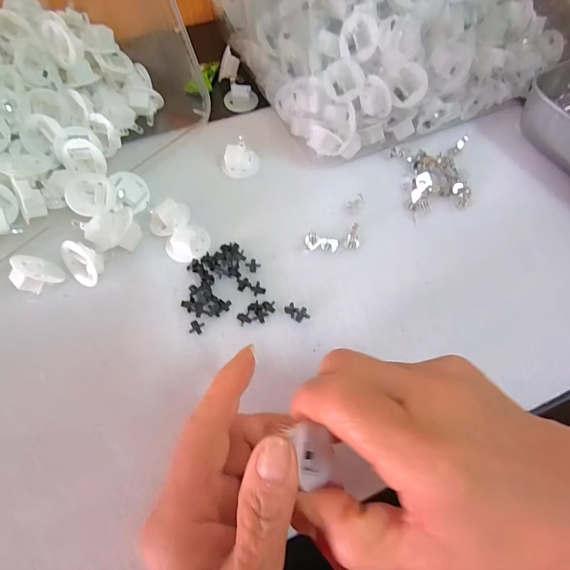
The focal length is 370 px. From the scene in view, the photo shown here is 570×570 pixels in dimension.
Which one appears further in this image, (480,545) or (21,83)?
(21,83)

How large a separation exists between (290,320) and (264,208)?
0.10 meters

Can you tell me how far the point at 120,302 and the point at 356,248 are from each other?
0.17 m

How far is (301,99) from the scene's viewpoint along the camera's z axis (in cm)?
32.5

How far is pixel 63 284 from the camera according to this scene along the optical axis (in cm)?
26.3

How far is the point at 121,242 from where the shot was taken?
26.5 cm

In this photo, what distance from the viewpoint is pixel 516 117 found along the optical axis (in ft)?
1.11

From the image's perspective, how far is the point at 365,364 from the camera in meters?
0.16

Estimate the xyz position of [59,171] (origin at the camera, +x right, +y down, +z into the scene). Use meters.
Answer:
(-0.170, -0.086, 0.281)

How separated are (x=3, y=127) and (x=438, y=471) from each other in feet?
1.14

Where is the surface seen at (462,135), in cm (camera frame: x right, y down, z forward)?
(15.8, -13.3, 33.2)

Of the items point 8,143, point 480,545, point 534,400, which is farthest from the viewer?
point 8,143

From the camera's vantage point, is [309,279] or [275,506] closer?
[275,506]

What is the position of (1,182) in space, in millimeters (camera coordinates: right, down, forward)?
(-201, -73, 266)

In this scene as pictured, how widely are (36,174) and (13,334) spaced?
11.6 cm

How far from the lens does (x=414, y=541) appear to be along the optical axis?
138 mm

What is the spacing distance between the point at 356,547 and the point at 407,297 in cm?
16.4

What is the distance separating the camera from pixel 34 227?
0.27 metres

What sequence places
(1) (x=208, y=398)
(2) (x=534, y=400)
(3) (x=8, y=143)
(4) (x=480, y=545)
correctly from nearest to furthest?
(4) (x=480, y=545) → (1) (x=208, y=398) → (2) (x=534, y=400) → (3) (x=8, y=143)

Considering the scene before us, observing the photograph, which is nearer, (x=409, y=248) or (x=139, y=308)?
(x=139, y=308)

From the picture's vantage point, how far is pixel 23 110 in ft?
0.93

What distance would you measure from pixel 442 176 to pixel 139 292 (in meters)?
0.26

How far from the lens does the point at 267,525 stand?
141 millimetres
